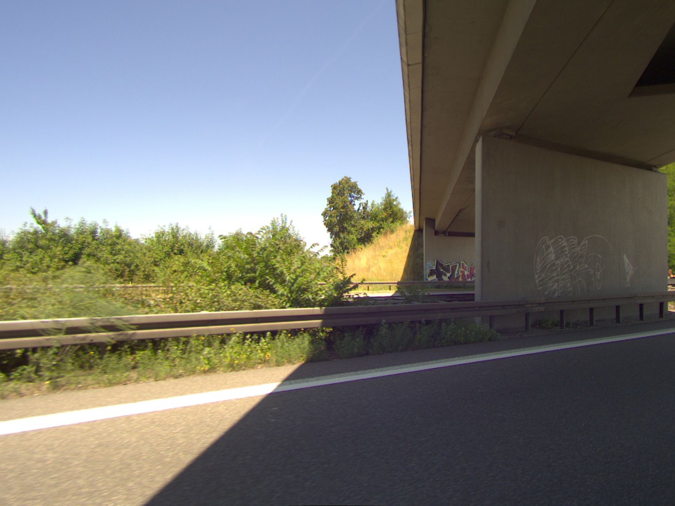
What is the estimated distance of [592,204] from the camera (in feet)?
40.4

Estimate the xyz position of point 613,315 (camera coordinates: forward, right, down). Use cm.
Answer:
(1180, 784, 171)

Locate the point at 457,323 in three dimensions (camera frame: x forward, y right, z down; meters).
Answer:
(8.39, 2.44, 1.38)

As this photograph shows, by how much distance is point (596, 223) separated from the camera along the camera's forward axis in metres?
12.4

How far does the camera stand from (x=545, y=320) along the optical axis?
1054cm

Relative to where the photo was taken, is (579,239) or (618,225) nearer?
(579,239)

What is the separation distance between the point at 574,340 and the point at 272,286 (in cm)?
563

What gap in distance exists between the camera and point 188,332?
5720 mm

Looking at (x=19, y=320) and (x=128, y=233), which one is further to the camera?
(x=128, y=233)

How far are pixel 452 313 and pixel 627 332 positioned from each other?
3.82 metres

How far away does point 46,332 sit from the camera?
4.75m

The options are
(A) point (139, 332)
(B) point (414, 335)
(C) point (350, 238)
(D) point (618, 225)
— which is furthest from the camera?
(C) point (350, 238)

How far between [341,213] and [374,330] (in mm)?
46784

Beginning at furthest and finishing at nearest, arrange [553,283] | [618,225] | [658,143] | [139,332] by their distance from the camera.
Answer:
[618,225]
[658,143]
[553,283]
[139,332]

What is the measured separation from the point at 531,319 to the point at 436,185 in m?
13.9

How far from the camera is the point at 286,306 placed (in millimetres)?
6268

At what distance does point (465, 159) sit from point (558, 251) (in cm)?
418

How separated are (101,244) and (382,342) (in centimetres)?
2774

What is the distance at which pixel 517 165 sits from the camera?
34.5 feet

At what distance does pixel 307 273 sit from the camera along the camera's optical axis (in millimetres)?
6561

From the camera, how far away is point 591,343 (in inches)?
293

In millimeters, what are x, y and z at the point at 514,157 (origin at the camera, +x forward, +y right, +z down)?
(10498, 4458, -2311)

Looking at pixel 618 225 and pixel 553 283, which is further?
pixel 618 225
